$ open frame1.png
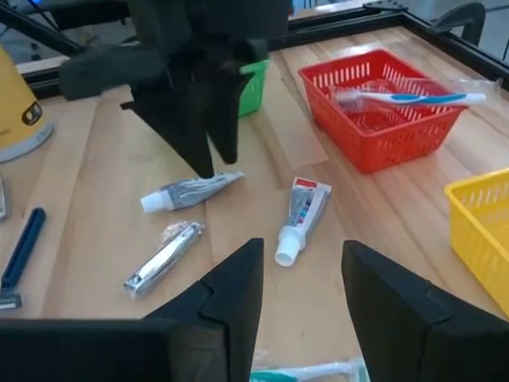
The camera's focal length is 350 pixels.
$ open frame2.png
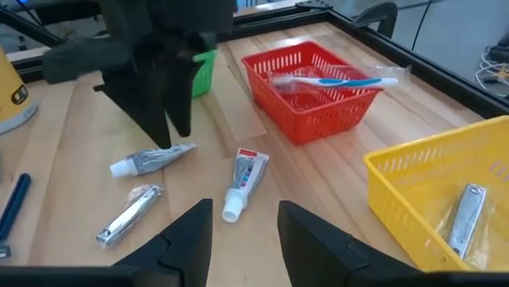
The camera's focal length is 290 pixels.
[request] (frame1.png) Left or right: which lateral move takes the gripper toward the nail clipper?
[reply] left
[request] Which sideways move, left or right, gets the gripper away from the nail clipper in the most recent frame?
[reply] right
